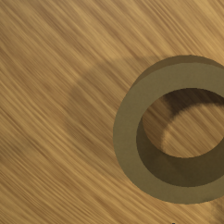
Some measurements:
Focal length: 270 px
<question>please estimate depth for the spot at pixel (150, 184)
Use metres. Leave out the unit.</question>
<answer>0.195</answer>
<question>Measure the straight-line distance from the spot at pixel (67, 204) to the spot at pixel (109, 75). Use metres. Leave out the unit.</question>
<answer>0.143</answer>
<question>Less than 0.6 metres between the lens and the spot at pixel (84, 212)? Return a boolean.</question>
<answer>True</answer>
<question>Answer this for the image: the spot at pixel (67, 204) closer to the camera than the spot at pixel (198, 130)? Return a boolean.</question>
<answer>False</answer>
<question>Work out how far the spot at pixel (200, 164) is from the camera's viewpoint. Use metres. Leave out the unit.</question>
<answer>0.216</answer>
<question>Let me know the depth of the spot at pixel (109, 75). Use metres. Leave out the unit.</question>
<answer>0.225</answer>
<question>What's the camera's distance to the spot at pixel (2, 109)? Use metres. Leave out the unit.</question>
<answer>0.256</answer>
